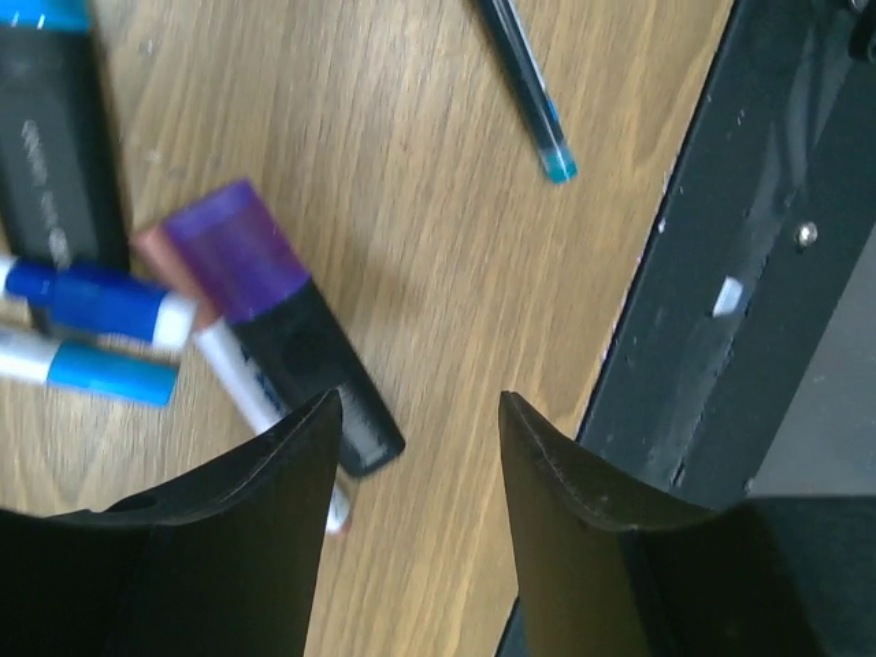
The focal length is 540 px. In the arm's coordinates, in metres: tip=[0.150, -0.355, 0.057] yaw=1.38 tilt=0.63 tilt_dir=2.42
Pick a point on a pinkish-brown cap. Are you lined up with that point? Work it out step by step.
Pinkish-brown cap: pixel (151, 242)
Where the gripper would land if lowered vertically: (381, 351)
Error right in the image ≈ -0.063 m
Error up in the image ≈ 0.044 m
Image right, in the arm's axes = (cos(yaw), sin(yaw)) = (cos(1.38), sin(1.38)) = (0.190, 0.982)
Image up, in the arm's axes = (-sin(yaw), cos(yaw)) = (-0.982, 0.190)
Move = error right × image right + error up × image up = -0.063 × (0.190, 0.982) + 0.044 × (-0.982, 0.190) = (-0.055, -0.054) m
Goal = tip + move = (0.150, -0.355) + (-0.055, -0.054) = (0.095, -0.409) m
Distance to move = √((-0.055)² + (-0.054)²) = 0.077 m
Lined up (within 0.02 m)? 0.077 ≥ 0.02, so no
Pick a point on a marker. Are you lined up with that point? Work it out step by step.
Marker: pixel (564, 163)
Where the gripper would land if lowered vertically: (381, 351)
Error right in the image ≈ 0.061 m
Error up in the image ≈ 0.062 m
Image right, in the arm's axes = (cos(yaw), sin(yaw)) = (cos(1.38), sin(1.38)) = (0.190, 0.982)
Image up, in the arm's axes = (-sin(yaw), cos(yaw)) = (-0.982, 0.190)
Move = error right × image right + error up × image up = 0.061 × (0.190, 0.982) + 0.062 × (-0.982, 0.190) = (-0.049, 0.072) m
Goal = tip + move = (0.150, -0.355) + (-0.049, 0.072) = (0.101, -0.283) m
Distance to move = √((-0.049)² + 0.072²) = 0.087 m
Lined up (within 0.02 m)? 0.087 ≥ 0.02, so no
